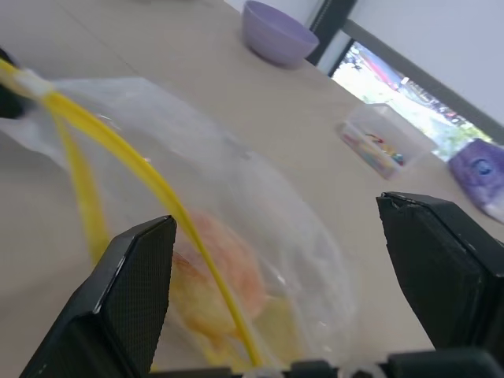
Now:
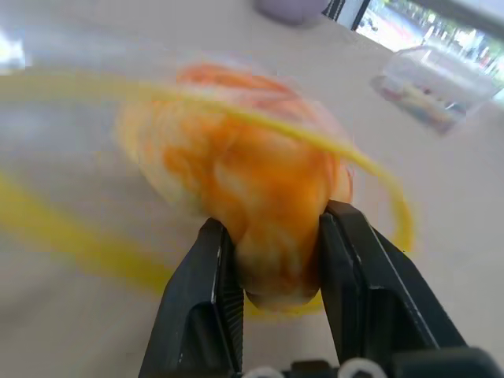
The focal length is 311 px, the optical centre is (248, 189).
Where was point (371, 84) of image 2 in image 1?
[334, 129]
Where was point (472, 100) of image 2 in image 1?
[414, 154]
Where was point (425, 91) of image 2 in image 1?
[378, 141]
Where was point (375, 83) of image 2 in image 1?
[337, 129]
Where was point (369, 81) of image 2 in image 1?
[333, 126]
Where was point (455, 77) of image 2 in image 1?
[404, 133]
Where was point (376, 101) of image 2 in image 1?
[335, 144]
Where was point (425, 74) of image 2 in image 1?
[380, 126]
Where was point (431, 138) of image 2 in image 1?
[374, 181]
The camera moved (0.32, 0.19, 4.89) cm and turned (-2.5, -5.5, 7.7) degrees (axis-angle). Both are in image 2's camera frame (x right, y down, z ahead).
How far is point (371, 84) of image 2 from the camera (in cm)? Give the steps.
Same point in image 1: (334, 129)
Lens distortion: small
Without the rotation = (334, 129) rotated by (2.5, 5.5, -7.7) degrees = (358, 99)
Shift in y = 99 - 84 = 15 px
Pixels from centre = 99 - 189 = -90 px
Depth = (focal length · move down - pixels from centre · move ahead) / shift = (311 · 0.19 - (-90) · 4.89) / 15 = (59.09 - (-440.1)) / 15 = 499.19 / 15 = 33.3 cm
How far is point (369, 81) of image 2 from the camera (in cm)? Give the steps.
Same point in image 1: (333, 126)
Lens distortion: small
Without the rotation = (333, 126) rotated by (2.5, 5.5, -7.7) degrees = (356, 96)
Shift in y = 96 - 81 = 15 px
Pixels from centre = 96 - 189 = -93 px
Depth = (focal length · move down - pixels from centre · move ahead) / shift = (311 · 0.19 - (-93) · 4.89) / 15 = (59.09 - (-454.77)) / 15 = 513.86 / 15 = 34.3 cm
